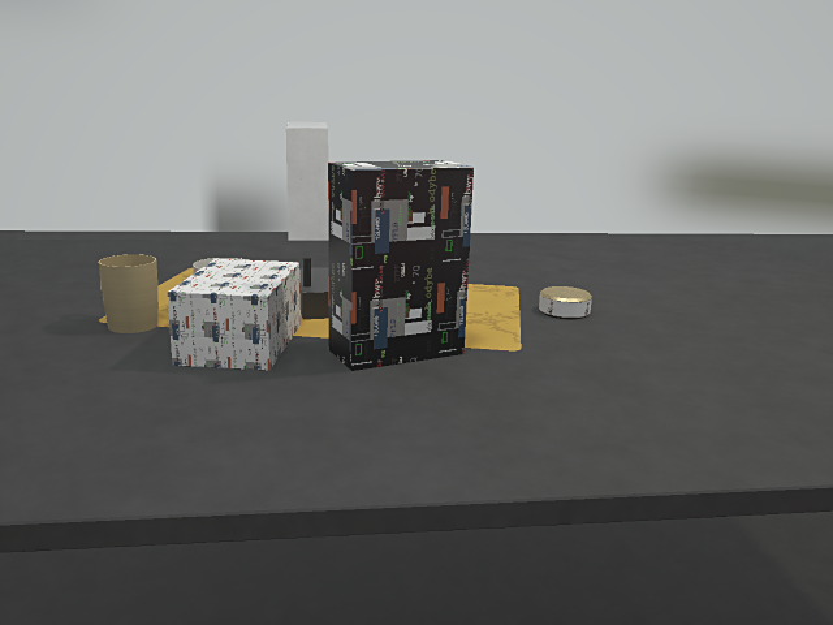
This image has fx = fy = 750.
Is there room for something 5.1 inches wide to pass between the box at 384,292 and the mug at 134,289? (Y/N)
Y.
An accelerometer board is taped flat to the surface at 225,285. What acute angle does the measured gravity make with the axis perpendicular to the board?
About 0°.
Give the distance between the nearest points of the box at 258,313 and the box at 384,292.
About 2.4 inches.
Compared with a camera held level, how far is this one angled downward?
About 17°.
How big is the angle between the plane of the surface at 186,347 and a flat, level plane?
About 90°.
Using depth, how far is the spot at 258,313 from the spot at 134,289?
About 9.5 inches.
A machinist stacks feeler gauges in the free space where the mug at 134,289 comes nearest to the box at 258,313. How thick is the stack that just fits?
About 3.0 inches.
